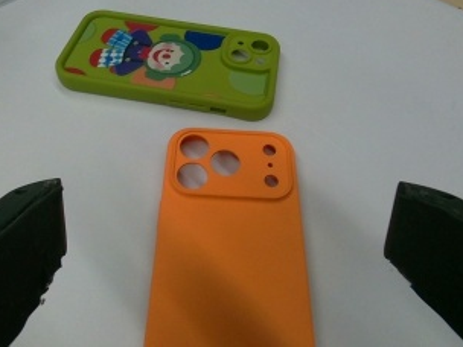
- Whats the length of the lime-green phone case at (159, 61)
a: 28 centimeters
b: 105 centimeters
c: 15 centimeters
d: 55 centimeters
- c
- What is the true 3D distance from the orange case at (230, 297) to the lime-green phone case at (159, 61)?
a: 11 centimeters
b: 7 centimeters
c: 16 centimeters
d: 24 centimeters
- c
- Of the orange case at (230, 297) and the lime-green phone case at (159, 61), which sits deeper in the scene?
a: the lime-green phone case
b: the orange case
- a
